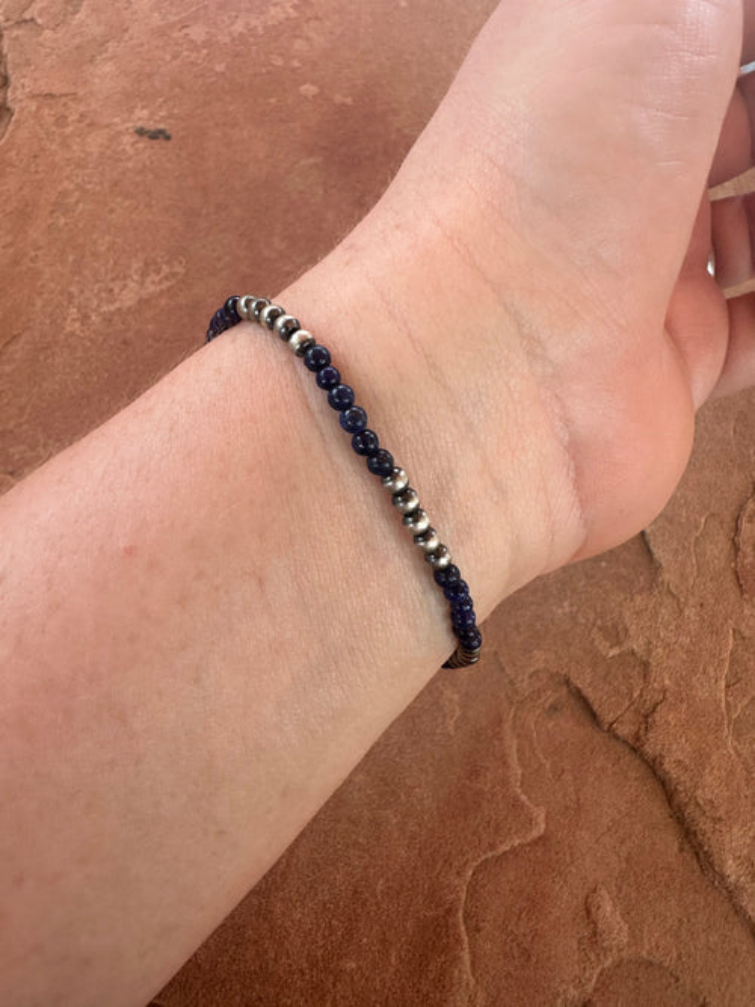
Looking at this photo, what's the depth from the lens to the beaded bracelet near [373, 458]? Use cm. The camera is separated from the beaded bracelet near [373, 458] by 19.0 centimetres.
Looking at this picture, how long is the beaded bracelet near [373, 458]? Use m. A ruler laid along the beaded bracelet near [373, 458] would read about 0.060 metres.
